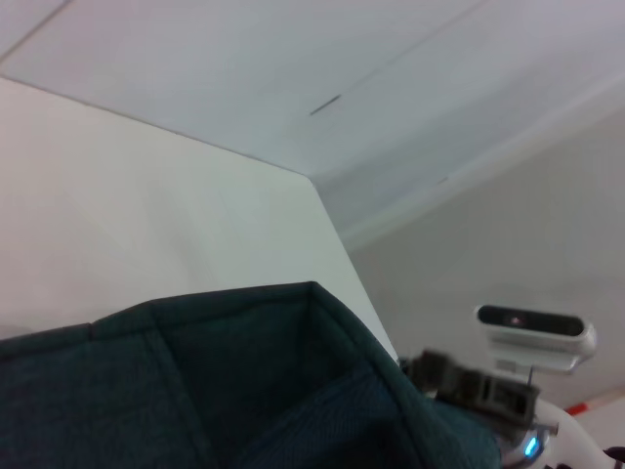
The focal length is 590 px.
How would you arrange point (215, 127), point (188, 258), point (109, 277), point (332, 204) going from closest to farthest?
1. point (109, 277)
2. point (188, 258)
3. point (215, 127)
4. point (332, 204)

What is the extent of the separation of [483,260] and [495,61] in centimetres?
75.3

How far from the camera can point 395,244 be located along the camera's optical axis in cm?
153.2

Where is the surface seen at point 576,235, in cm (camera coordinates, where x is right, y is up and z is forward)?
(62.2, 0.3, 138.5)

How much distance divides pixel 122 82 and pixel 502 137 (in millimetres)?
849

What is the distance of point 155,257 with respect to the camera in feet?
1.665

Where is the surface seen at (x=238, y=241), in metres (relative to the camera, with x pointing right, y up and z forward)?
(-0.075, -0.005, 0.653)

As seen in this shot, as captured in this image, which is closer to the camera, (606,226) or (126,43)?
(126,43)

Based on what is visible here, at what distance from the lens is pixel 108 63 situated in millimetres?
482

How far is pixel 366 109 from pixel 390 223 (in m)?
0.713

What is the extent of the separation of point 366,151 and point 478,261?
642mm

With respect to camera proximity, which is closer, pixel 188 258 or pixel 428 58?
pixel 188 258

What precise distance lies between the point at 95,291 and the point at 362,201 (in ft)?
2.773

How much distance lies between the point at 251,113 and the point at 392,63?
6.69 inches

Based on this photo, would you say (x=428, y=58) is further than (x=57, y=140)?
Yes

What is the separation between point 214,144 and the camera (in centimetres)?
70.5

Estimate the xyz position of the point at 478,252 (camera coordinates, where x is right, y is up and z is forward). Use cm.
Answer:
(41.9, -3.8, 146.3)

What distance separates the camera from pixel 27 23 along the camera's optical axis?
406 mm

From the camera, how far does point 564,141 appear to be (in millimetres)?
1372

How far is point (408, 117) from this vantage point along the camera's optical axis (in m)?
0.866

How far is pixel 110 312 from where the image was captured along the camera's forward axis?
1.405ft

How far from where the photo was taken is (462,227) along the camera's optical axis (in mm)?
1471

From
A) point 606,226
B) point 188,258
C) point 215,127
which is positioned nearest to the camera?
point 188,258
